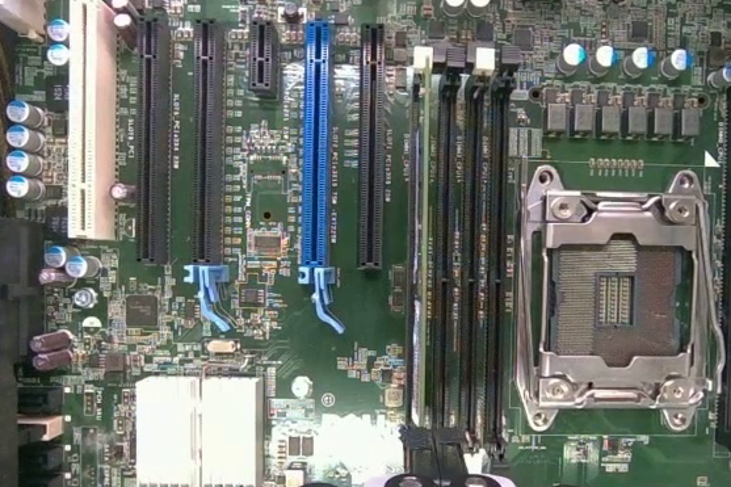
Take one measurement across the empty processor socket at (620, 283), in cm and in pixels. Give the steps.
True span ≈ 8.4 cm
Endpoints: (617, 407), (623, 193)
Span in pixels = √((623 - 617)² + (407 - 193)²) = 214 px
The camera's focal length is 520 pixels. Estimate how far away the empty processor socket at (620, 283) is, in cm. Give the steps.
Distance from the camera = focal length × true span / span in pixels = 520 × 8.4 / 214 = 20.4 cm
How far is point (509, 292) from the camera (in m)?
0.203
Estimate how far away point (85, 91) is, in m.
0.184
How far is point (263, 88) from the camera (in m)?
0.191
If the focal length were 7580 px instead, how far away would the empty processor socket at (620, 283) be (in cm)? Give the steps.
Distance from the camera = focal length × true span / span in pixels = 7580 × 8.4 / 214 = 297.5 cm
